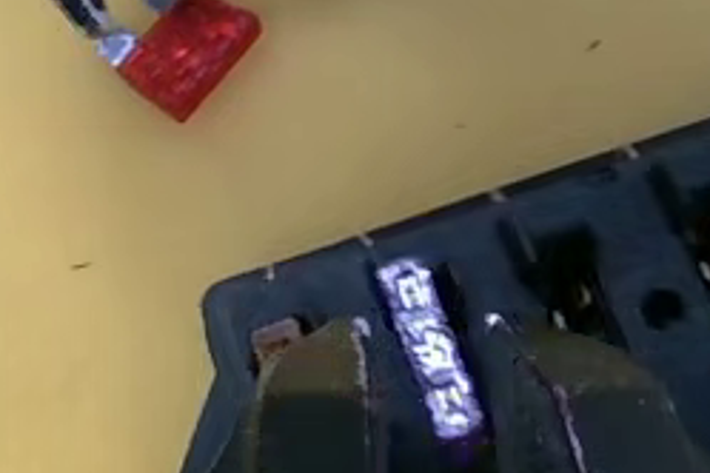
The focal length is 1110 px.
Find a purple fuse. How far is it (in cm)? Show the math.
Location: (409, 292)
Endpoints: (396, 260), (465, 438)
Size in pixels = √((465 − 396)² + (438 − 260)²) = 191 px
True size ≈ 2.0 cm
Depth = focal length × true size ÷ size in pixels = 1110 × 2.0 ÷ 191 = 11.6 cm
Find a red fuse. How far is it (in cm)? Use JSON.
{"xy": [201, 35], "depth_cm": 15.8}
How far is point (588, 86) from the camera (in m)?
0.156
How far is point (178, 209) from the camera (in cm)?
15.2
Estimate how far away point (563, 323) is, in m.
0.123
